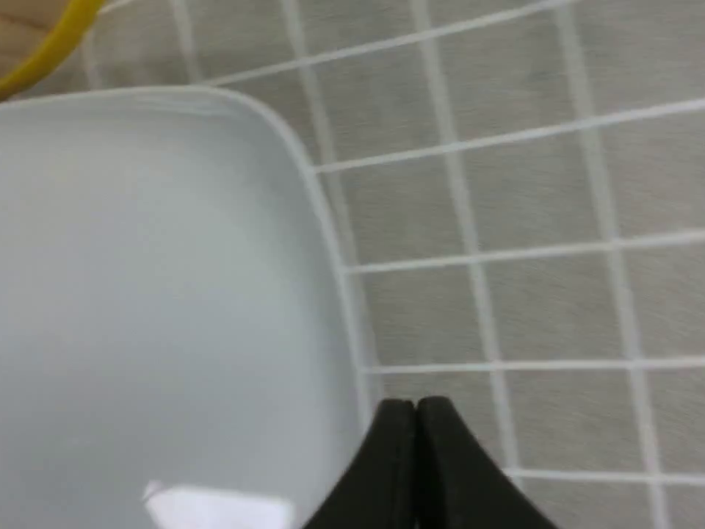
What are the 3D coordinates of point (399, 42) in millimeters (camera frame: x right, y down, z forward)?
(18, -85, 256)

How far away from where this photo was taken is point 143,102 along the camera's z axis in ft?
0.897

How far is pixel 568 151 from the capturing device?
0.234 meters

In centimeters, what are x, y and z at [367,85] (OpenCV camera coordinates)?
(0.6, -7.0, 26.3)

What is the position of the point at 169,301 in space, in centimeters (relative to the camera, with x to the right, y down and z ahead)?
(-8.1, 1.6, 29.9)

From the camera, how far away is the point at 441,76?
25.1cm

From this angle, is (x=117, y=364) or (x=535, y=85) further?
(x=117, y=364)

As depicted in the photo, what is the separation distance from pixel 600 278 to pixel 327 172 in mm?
115

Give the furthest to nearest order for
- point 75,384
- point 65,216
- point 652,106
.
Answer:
point 75,384 → point 65,216 → point 652,106

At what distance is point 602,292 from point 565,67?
0.080 metres

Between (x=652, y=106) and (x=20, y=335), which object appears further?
(x=20, y=335)

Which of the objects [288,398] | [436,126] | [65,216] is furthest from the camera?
[65,216]

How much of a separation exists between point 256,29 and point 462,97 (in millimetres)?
93

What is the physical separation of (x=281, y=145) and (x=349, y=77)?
0.038 m

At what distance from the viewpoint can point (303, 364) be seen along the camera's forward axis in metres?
0.280

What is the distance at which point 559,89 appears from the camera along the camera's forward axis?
9.20 inches

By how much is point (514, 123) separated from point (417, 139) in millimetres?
38

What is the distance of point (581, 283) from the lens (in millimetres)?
238

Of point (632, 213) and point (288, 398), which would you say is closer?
point (632, 213)

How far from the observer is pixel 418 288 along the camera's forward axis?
0.264m

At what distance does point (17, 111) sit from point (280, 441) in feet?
0.610

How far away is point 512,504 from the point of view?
3.12 inches

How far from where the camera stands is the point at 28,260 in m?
0.324
